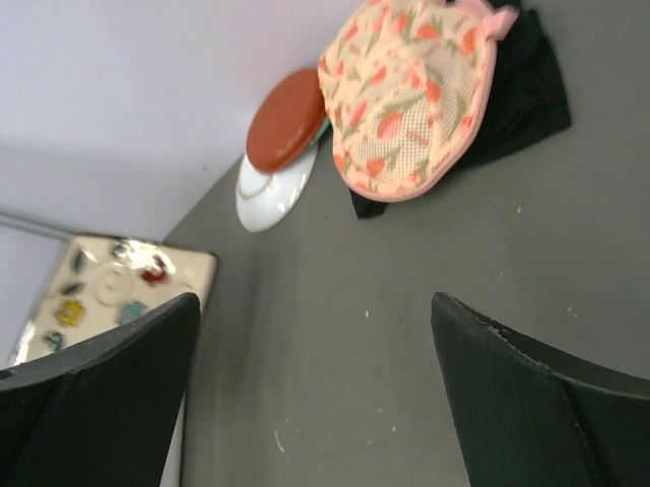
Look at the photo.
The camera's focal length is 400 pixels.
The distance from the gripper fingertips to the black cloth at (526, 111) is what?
10.0 inches
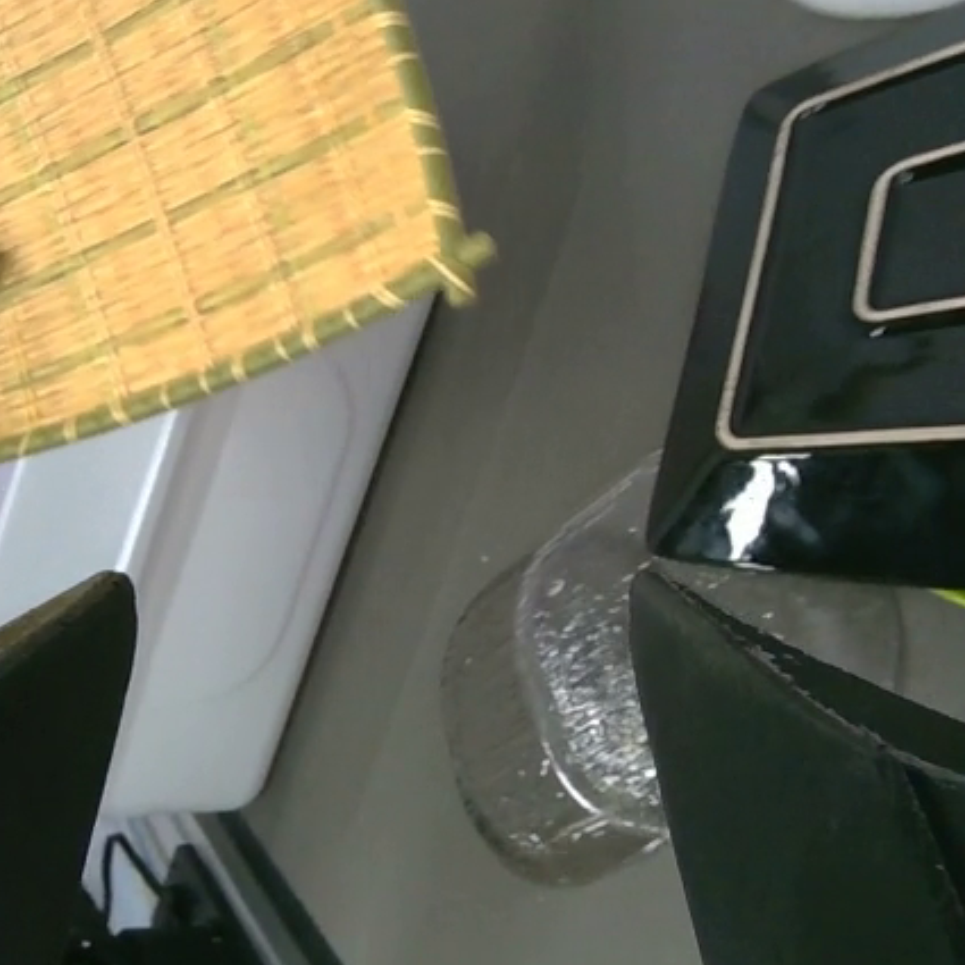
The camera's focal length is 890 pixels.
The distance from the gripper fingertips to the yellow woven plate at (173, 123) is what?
8.7 inches
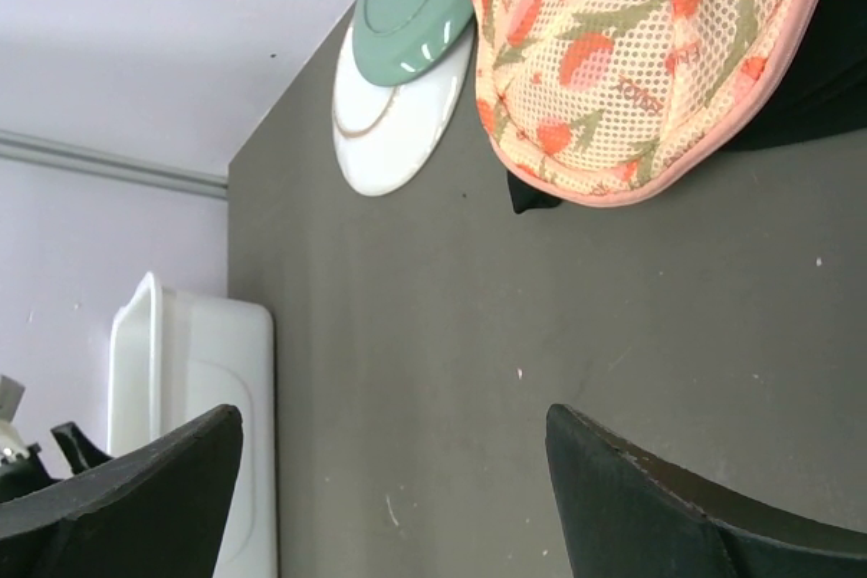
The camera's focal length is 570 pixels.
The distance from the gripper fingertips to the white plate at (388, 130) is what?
14.6 inches
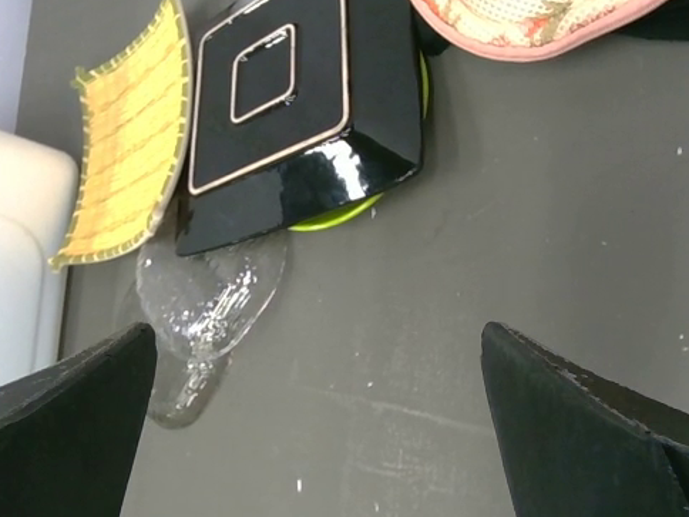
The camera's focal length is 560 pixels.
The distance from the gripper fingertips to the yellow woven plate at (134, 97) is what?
17.6 inches
